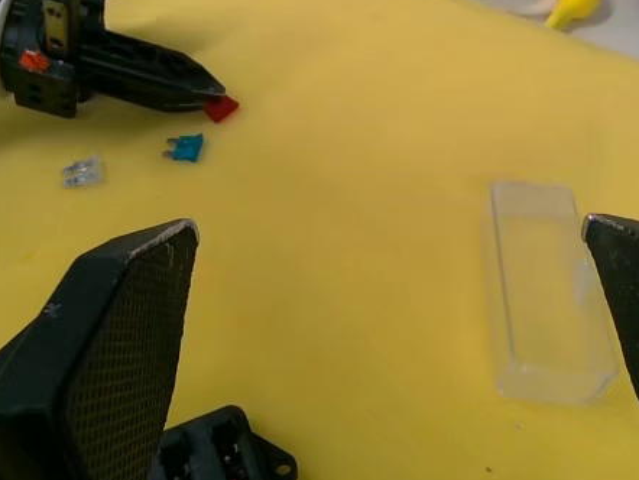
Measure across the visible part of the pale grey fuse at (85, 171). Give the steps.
Real size ≈ 1.8 cm
Edge pixels: (62, 174), (101, 169)
Size in the image = √((101 - 62)² + (174 - 169)²) = 39 px
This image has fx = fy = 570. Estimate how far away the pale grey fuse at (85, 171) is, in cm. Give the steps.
Distance from the camera = focal length · real size / size in the image = 570 · 1.8 / 39 = 26.3 cm
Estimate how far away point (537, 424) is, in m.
0.187
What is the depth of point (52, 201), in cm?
25.7
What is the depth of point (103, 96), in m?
0.313
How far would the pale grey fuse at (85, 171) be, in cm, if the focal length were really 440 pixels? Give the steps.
Distance from the camera = focal length · real size / size in the image = 440 · 1.8 / 39 = 20.3 cm
